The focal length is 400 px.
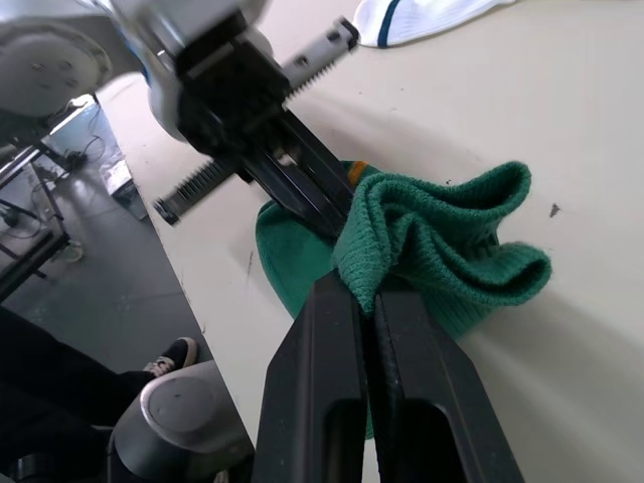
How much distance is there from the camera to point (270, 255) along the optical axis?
8.16 inches

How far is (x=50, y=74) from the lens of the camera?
19.6cm

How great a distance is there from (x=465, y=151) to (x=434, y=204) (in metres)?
0.147

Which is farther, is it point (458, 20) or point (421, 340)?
point (458, 20)

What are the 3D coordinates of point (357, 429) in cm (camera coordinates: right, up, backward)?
(0.5, -2.9, -6.0)

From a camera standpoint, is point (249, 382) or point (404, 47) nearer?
point (249, 382)

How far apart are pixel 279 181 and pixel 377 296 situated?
102 mm

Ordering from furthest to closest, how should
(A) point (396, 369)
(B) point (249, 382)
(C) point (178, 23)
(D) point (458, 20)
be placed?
(D) point (458, 20)
(B) point (249, 382)
(C) point (178, 23)
(A) point (396, 369)

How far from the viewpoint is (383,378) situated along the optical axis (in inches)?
2.54

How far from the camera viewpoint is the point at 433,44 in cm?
28.3

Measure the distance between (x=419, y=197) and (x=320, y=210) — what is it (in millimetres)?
74

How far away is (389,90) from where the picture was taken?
10.81 inches

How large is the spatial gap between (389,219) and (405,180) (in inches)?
0.41

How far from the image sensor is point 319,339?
6.6 centimetres

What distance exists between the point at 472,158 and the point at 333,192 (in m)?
0.098

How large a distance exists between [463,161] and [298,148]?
0.324 ft

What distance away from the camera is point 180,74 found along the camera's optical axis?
0.482 feet

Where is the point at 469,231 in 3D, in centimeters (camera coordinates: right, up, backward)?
(3.5, 0.2, -9.4)

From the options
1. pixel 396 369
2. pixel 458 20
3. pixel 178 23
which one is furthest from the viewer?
pixel 458 20

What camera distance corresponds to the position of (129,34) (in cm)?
14.4

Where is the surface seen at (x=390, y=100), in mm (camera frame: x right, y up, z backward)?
(46, 95, -269)

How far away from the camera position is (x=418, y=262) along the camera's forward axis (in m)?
0.091

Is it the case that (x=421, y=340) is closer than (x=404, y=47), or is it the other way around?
(x=421, y=340)
